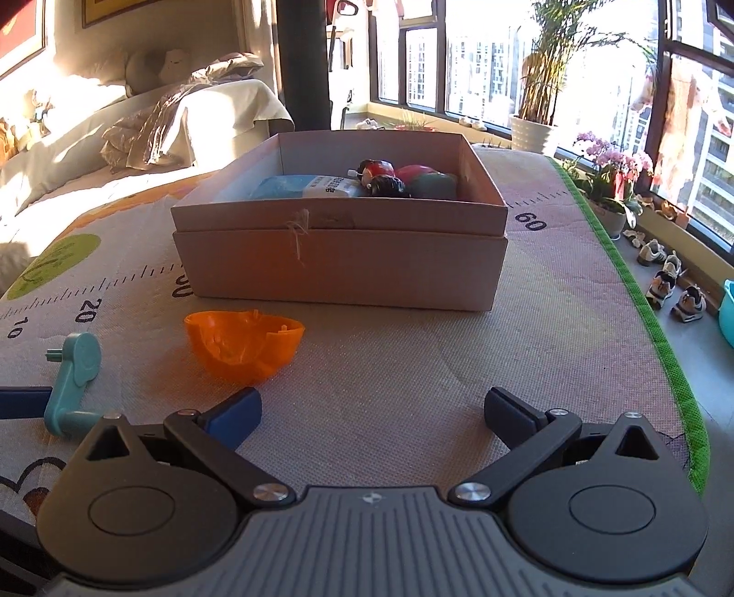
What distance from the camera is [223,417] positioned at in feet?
0.328

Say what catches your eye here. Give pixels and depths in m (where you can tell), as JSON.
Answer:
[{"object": "covered sofa", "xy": [138, 129]}, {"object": "box", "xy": [340, 267], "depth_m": 0.190}, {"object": "orange half-shell", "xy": [243, 345], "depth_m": 0.140}, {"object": "teal crank", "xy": [74, 381]}]

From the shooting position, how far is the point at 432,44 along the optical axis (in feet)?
8.285

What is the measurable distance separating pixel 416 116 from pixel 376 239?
339.9 centimetres

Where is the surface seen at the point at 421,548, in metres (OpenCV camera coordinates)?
(0.008, 0.036, 0.042)

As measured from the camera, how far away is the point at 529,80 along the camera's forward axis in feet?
4.865

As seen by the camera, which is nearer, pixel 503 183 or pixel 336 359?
pixel 336 359

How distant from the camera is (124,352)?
0.588 feet

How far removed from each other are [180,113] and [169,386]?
908 millimetres

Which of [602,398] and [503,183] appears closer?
[602,398]

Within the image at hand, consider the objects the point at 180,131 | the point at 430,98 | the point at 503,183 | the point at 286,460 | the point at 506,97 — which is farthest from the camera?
the point at 430,98

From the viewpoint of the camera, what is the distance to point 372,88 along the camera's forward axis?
356.6cm

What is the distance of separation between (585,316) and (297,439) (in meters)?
0.187

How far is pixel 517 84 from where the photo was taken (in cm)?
211.7

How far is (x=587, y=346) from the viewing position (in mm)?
172

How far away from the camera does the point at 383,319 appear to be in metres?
0.198

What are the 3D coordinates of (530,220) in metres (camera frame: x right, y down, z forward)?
(0.152, -0.084, 0.294)

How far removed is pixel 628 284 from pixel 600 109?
2.078 meters
